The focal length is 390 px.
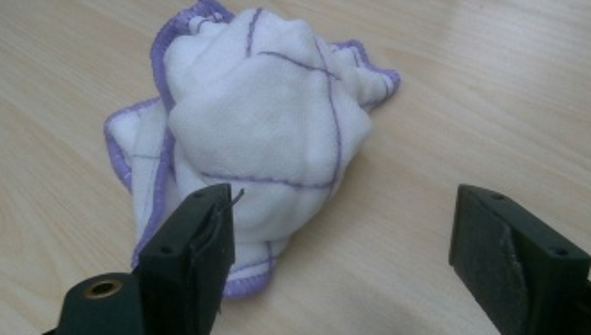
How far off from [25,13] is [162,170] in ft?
0.704

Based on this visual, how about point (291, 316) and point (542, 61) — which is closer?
point (291, 316)

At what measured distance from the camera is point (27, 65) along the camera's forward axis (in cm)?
24.9

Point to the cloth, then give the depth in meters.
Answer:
(255,130), 0.138 meters

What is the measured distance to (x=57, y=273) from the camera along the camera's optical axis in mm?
163

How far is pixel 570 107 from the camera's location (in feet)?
0.560

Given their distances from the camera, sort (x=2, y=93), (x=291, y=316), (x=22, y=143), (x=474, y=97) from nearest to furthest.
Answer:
(x=291, y=316) < (x=474, y=97) < (x=22, y=143) < (x=2, y=93)

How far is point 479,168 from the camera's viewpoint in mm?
160

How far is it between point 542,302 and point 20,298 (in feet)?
0.608

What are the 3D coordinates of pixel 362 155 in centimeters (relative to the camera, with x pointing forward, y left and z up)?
(17.3, -3.0, 0.5)

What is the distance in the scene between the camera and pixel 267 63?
0.140 meters

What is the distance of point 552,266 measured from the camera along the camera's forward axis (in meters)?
0.062

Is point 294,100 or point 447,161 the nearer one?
point 294,100

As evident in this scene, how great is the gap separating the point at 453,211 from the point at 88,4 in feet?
0.909

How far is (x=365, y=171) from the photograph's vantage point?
16.8 centimetres

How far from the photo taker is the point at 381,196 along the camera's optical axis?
0.523 ft

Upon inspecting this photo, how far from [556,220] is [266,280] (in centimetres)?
11.2

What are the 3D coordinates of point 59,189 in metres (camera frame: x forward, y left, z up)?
(0.189, 0.114, -0.011)
